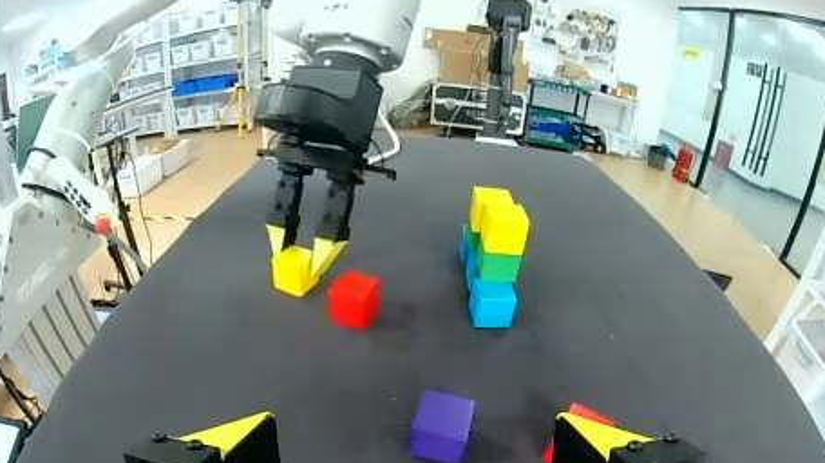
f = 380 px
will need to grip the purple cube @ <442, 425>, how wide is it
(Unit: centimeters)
Approx. 3.0 centimeters
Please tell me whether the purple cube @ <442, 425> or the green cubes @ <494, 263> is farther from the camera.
The green cubes
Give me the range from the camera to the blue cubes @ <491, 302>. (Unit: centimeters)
Approx. 29.2 centimeters
